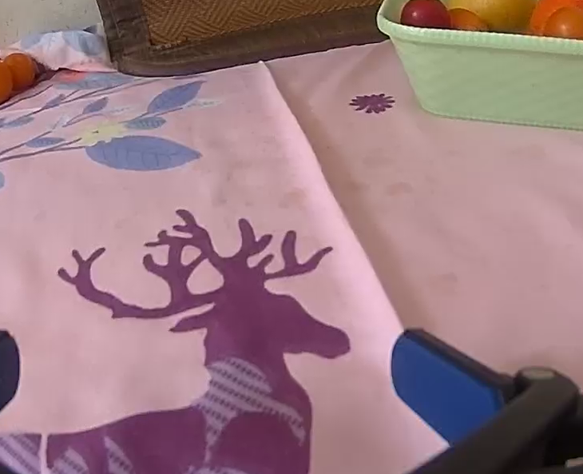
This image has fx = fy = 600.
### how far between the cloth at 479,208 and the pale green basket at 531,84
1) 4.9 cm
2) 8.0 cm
2

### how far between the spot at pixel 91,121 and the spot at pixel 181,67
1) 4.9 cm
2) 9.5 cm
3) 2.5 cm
2

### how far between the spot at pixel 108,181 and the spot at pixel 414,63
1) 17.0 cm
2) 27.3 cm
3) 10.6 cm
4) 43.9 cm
1

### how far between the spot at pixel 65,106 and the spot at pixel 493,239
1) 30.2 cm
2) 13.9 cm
1

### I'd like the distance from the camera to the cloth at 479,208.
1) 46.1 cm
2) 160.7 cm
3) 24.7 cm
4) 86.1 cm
3

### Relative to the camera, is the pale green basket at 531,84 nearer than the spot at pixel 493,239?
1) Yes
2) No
2

